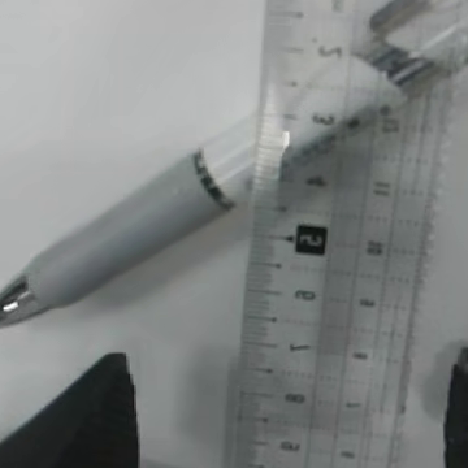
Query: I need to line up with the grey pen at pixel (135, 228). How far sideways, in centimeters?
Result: From here, 2.6 cm to the left.
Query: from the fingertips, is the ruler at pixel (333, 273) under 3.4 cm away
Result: yes
